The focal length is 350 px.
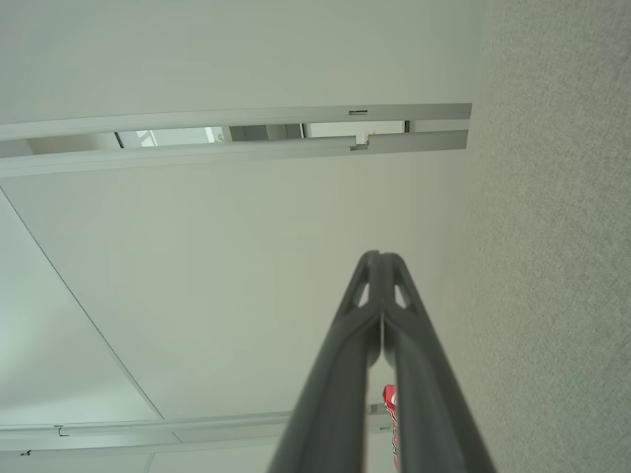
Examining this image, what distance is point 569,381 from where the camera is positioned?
0.194m

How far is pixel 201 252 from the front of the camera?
2.929ft

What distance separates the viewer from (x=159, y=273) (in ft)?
3.061

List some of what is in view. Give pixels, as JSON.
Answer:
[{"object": "garment", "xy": [389, 406]}]

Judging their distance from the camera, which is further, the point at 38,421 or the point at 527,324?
the point at 38,421

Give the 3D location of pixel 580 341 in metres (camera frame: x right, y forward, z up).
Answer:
(0.153, 0.182, -0.062)

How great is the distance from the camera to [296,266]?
0.901 metres

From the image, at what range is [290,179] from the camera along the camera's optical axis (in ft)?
2.542

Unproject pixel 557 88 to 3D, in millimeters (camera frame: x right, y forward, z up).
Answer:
(149, 195, 92)

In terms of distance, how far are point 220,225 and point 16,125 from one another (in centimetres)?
42.5

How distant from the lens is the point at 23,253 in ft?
2.975

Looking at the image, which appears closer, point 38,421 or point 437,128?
point 437,128

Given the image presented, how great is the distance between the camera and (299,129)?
72.6 centimetres

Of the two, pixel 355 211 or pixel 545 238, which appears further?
pixel 355 211

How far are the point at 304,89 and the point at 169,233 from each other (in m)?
0.459

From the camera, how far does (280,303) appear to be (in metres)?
0.972

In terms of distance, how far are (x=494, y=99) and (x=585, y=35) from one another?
0.130 meters

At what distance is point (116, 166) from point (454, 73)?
0.700m
